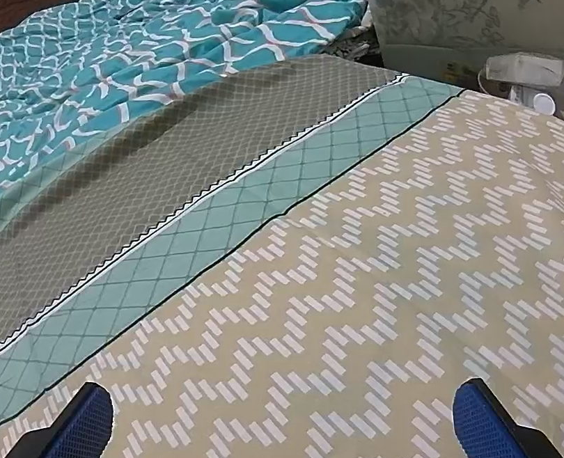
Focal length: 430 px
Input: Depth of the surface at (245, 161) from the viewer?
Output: Roughly 0.425 meters.
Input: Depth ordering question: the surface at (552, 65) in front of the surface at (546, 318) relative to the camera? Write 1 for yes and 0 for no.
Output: 0
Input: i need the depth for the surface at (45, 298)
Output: Roughly 0.347 meters.
